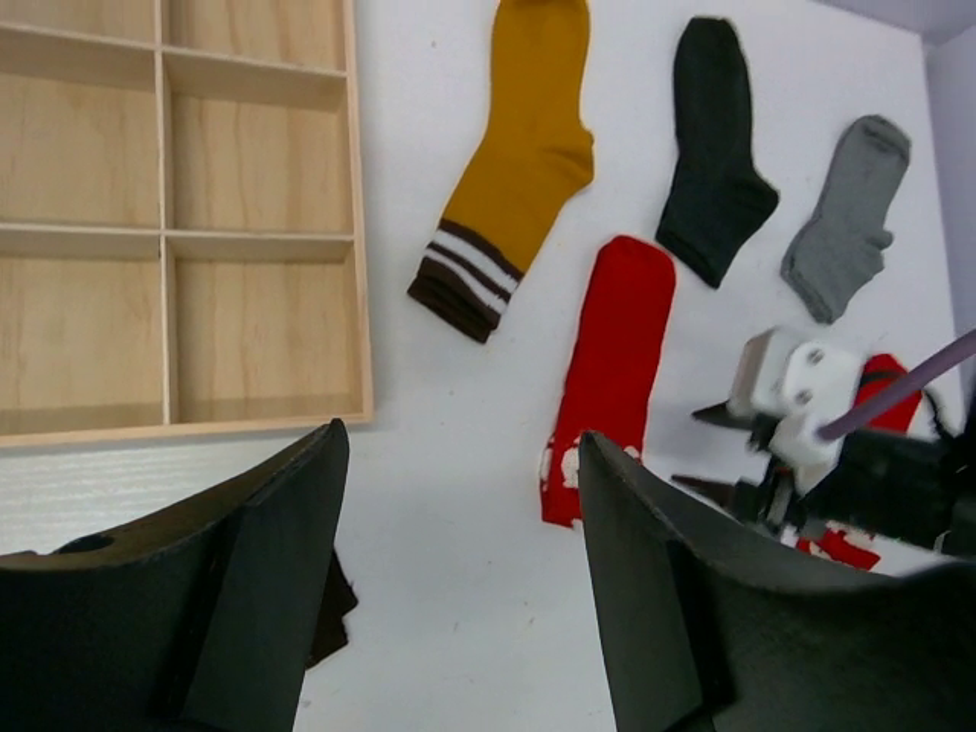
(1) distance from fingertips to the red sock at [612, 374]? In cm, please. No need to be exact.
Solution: Approx. 35 cm
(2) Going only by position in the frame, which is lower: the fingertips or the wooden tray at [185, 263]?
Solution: The fingertips
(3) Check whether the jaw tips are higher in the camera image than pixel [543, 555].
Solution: Yes
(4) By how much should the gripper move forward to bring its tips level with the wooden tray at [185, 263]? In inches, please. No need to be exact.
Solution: Approx. 8 in
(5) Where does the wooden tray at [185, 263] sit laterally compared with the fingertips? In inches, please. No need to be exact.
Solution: Left by 7 in
